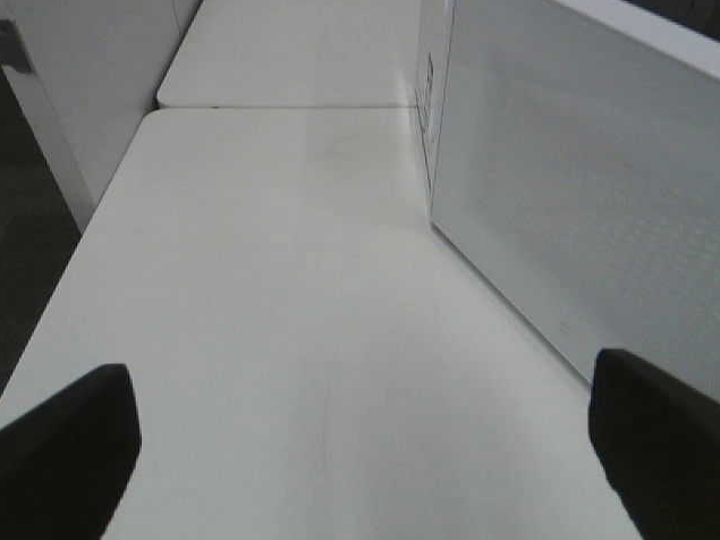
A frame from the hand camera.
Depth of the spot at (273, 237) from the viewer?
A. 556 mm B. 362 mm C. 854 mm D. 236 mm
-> A
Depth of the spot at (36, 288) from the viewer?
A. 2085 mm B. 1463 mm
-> B
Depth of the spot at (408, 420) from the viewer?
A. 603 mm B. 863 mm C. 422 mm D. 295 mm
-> C
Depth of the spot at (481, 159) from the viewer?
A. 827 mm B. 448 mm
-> B
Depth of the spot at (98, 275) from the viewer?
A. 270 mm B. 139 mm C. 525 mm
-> C
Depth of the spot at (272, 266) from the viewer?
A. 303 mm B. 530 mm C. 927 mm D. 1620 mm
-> B
